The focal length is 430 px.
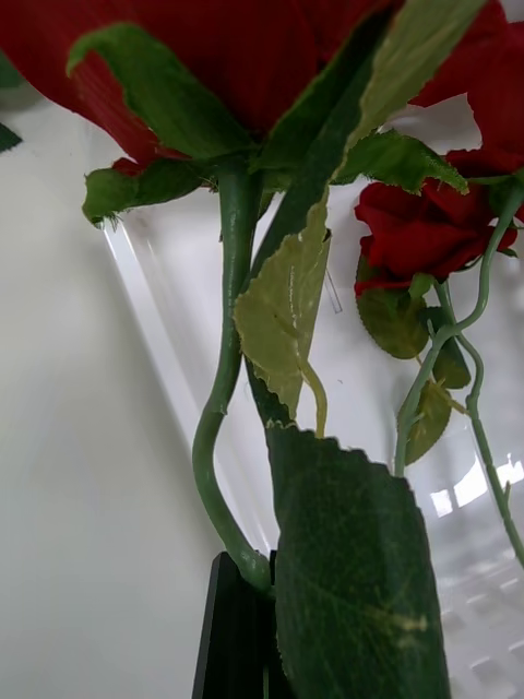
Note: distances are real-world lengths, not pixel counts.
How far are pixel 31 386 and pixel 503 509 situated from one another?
0.302 metres

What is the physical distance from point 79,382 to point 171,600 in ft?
0.519

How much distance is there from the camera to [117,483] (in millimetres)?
279

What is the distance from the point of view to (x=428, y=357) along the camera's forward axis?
0.812 ft

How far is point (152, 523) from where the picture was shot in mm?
283

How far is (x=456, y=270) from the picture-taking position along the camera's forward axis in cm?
22.2

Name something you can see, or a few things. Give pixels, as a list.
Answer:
- held rose [224,66]

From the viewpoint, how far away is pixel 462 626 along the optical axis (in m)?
0.267

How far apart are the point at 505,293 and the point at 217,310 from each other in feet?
0.632

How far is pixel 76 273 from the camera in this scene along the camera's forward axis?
27.2 cm

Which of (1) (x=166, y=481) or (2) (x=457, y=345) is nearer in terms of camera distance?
(2) (x=457, y=345)

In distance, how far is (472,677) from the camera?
238mm

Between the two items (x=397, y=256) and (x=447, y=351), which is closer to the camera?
(x=397, y=256)

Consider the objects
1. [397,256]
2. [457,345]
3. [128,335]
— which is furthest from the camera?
[128,335]

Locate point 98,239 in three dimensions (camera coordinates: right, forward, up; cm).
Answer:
(-10.0, 27.2, 7.1)

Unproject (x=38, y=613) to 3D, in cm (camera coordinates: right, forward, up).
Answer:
(-14.3, 27.8, -17.2)

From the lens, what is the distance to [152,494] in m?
0.282

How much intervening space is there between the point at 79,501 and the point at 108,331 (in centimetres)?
11.3
